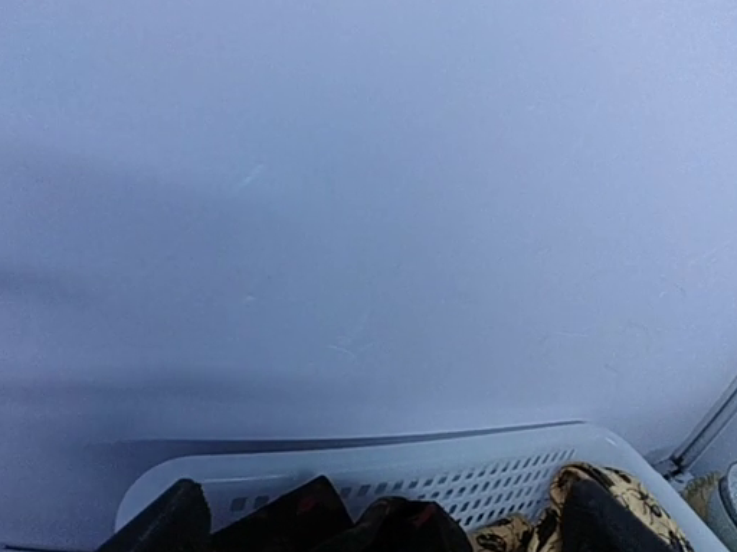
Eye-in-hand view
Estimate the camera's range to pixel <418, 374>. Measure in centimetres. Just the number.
22.9
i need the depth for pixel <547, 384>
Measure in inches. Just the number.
11.3
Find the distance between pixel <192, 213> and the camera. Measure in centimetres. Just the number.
14.4
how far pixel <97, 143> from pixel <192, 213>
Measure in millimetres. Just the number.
37
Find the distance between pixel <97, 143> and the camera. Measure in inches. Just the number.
4.7
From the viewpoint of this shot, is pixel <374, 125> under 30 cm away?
Yep.
